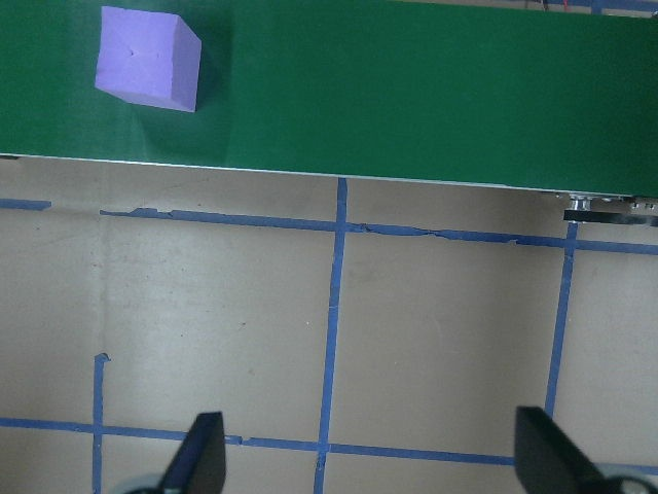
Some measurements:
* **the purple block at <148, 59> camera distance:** 37 centimeters
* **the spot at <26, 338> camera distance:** 52 centimeters
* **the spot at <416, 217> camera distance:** 50 centimeters
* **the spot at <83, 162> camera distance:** 50 centimeters
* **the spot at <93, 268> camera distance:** 51 centimeters
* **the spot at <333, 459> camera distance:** 53 centimeters
